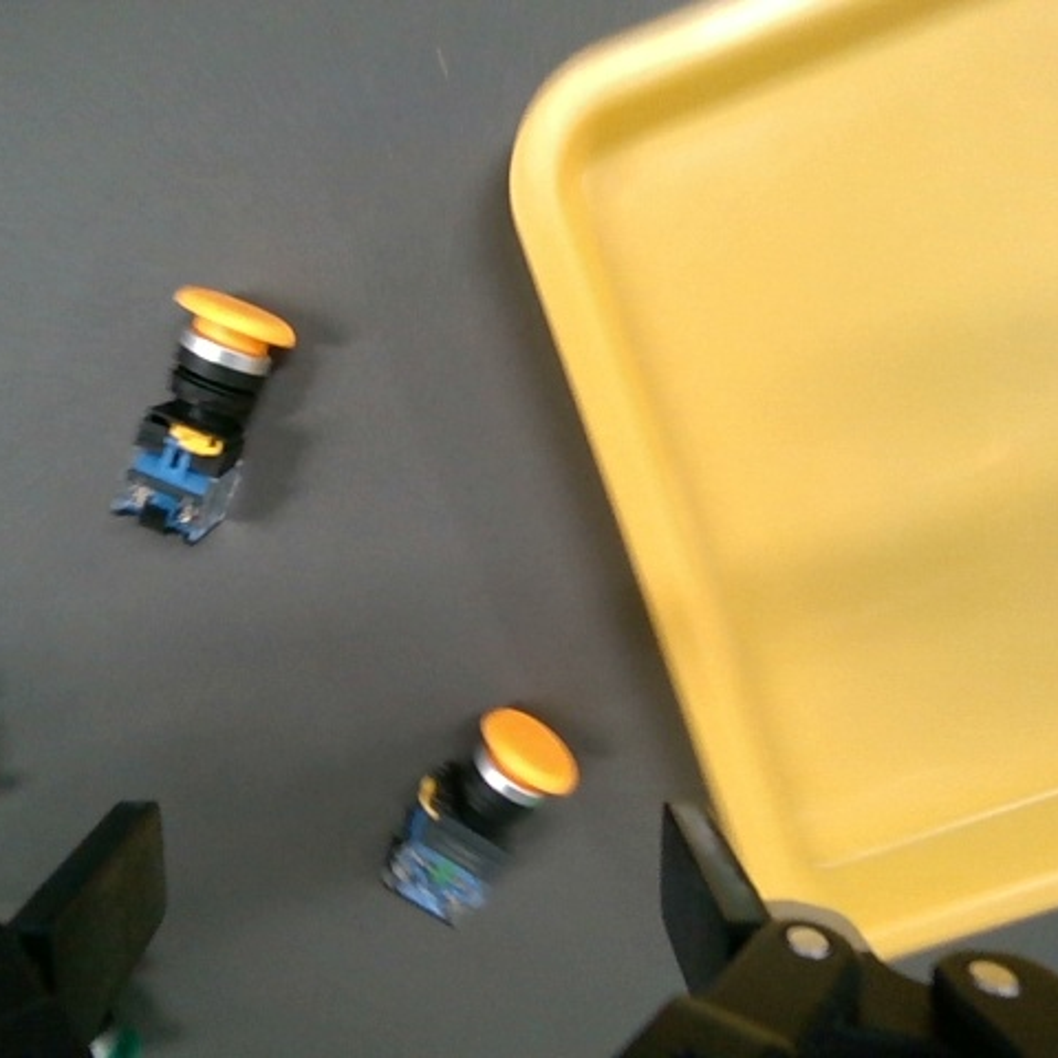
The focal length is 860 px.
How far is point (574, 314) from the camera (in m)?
0.262
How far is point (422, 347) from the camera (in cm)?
29.4
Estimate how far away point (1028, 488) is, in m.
0.303
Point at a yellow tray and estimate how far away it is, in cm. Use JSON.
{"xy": [834, 232], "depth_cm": 28.2}
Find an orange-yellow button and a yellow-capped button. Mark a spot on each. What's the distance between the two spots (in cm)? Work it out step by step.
Orange-yellow button: pixel (525, 750), depth ~ 30.8 cm
Yellow-capped button: pixel (228, 320), depth ~ 26.3 cm
Difference in the image plane ~ 17.3 cm
Depth difference = 30.8 - 26.3 = 4.5 cm
Distance = sqrt(difference in the image plane**2 + depth difference**2) = sqrt(17.3**2 + 4.5**2) = 17.9 cm
